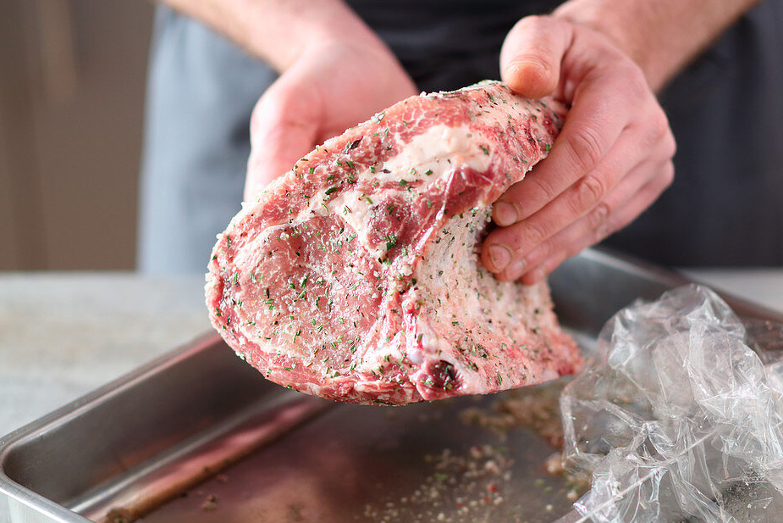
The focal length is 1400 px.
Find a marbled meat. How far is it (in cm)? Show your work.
Location: (394, 258)
Edge pixels: (240, 356), (561, 121)
Span in the image = sqrt((561 - 240)**2 + (356 - 121)**2) = 398 px
Real span ~ 19.0 cm
Distance from the camera = focal length * real span / span in the image = 1400 * 19.0 / 398 = 66.8 cm
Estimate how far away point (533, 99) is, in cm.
71.3
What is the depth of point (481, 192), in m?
0.654
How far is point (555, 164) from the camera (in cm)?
70.0
